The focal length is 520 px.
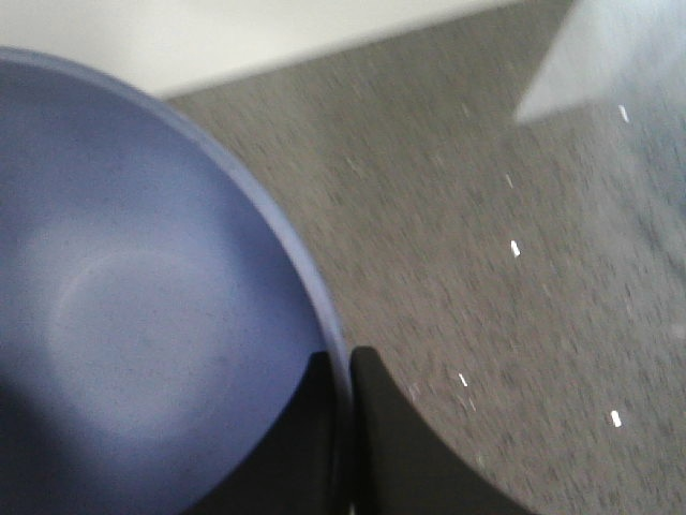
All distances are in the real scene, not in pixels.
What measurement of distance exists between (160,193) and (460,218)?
0.285 metres

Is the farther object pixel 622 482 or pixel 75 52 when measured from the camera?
pixel 75 52

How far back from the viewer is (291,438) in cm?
7.9

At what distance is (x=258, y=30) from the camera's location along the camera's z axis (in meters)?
0.427

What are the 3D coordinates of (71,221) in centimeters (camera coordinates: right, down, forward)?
(-8.6, -0.8, 16.4)

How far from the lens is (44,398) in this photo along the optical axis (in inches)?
6.58

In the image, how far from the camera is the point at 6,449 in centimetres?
16.2

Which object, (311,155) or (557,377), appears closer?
(557,377)

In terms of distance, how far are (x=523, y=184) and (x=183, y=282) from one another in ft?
1.039

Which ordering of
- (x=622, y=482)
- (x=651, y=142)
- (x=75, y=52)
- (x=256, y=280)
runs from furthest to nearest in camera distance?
(x=651, y=142) → (x=75, y=52) → (x=622, y=482) → (x=256, y=280)

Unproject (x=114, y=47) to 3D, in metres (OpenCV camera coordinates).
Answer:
(-0.175, -0.149, 0.398)

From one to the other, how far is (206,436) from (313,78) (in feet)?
1.148

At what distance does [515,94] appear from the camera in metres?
0.437

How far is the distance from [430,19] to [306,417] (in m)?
0.450

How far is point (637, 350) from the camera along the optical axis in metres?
0.366

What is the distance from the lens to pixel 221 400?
0.513ft

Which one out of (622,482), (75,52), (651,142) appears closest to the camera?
(622,482)

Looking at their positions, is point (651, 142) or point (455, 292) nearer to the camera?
point (455, 292)

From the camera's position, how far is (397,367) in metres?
0.357

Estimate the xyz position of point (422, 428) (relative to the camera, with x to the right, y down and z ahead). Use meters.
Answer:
(0.012, 0.028, 0.082)

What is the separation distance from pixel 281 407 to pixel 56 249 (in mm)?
87

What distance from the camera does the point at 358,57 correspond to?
1.484 ft

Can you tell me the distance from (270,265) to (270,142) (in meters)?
0.297
